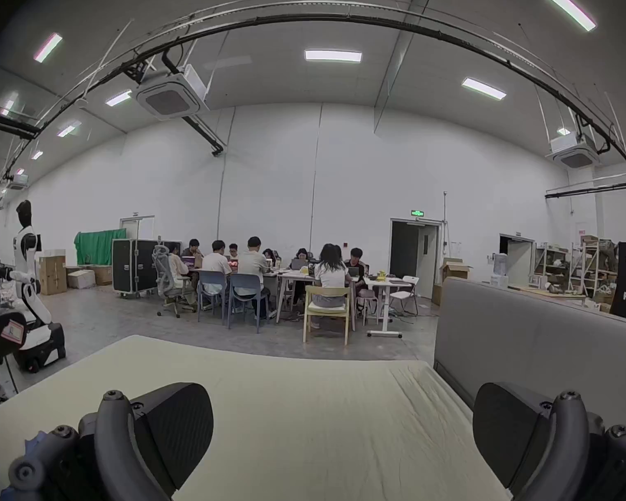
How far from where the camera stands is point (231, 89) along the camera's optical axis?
537.1 centimetres

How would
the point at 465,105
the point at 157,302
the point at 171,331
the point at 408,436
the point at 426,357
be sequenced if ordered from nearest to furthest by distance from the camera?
the point at 408,436 < the point at 426,357 < the point at 171,331 < the point at 157,302 < the point at 465,105

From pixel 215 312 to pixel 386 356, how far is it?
9.992 feet

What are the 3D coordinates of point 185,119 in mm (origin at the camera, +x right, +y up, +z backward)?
(-2812, 2871, -4169)

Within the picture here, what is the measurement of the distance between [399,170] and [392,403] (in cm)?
624.7

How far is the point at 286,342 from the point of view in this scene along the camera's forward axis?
2747 millimetres

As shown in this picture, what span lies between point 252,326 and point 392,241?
4766mm

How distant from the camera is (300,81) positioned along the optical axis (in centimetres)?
519.4

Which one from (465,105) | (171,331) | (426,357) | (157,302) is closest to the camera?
(426,357)

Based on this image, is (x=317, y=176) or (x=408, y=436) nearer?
(x=408, y=436)

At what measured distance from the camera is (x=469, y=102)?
4.64 metres

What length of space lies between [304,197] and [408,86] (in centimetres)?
405.3

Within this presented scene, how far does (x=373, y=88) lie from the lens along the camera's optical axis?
204.89 inches

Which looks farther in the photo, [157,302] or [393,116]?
[393,116]

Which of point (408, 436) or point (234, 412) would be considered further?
point (234, 412)

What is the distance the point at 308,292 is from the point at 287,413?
6.949 ft

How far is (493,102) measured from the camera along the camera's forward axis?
13.898 feet

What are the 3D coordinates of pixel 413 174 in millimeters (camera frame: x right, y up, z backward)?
(2708, 2165, -5926)

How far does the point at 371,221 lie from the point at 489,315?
5.46 metres

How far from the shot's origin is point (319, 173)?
606.4cm

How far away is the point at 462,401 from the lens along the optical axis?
0.70 m

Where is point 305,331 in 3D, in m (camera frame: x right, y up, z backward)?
(-0.109, -1.004, -2.824)

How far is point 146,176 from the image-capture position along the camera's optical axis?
20.991ft
